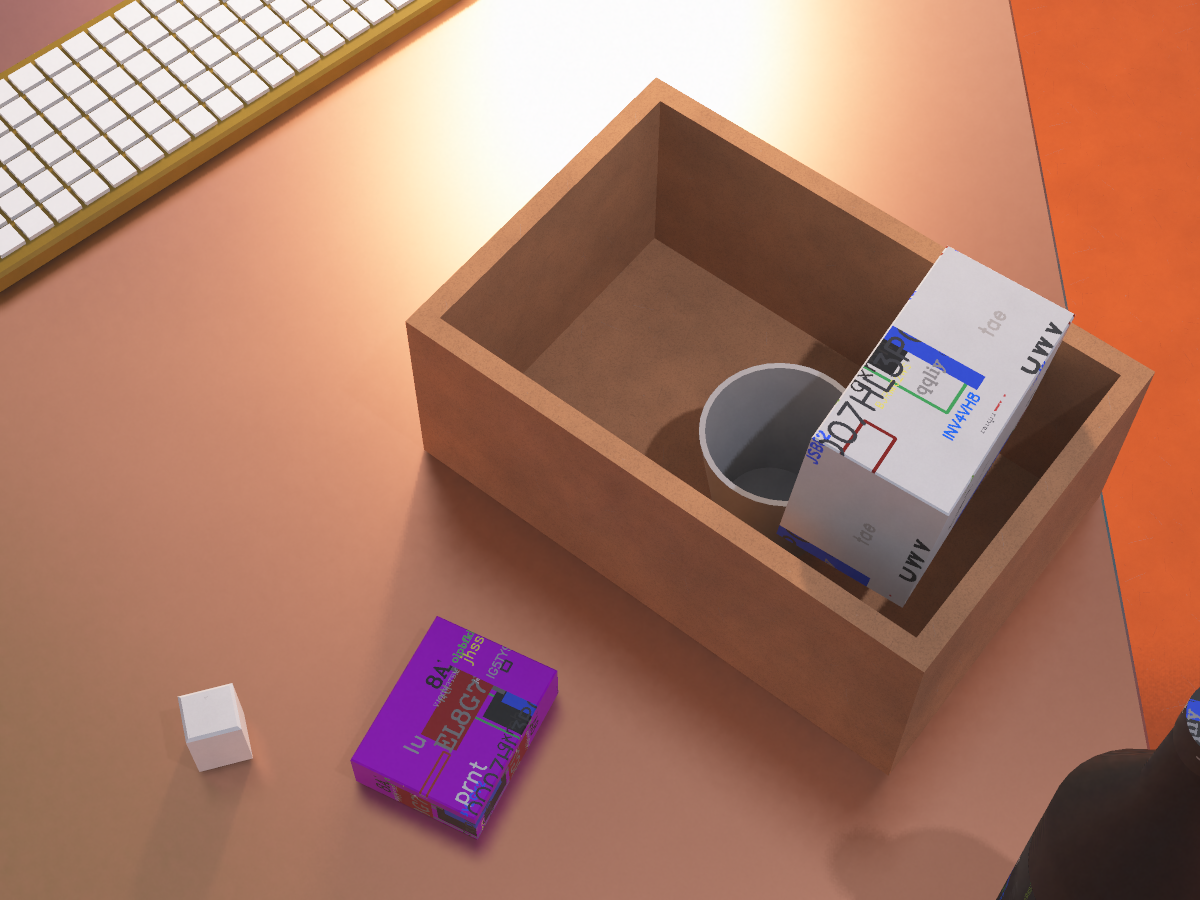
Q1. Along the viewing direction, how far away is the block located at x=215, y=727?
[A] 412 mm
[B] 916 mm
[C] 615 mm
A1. B

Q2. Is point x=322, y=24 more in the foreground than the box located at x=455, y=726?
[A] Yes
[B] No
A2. B

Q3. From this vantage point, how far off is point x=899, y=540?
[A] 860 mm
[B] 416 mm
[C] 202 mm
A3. A

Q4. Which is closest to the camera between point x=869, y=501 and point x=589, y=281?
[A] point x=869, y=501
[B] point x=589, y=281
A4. A

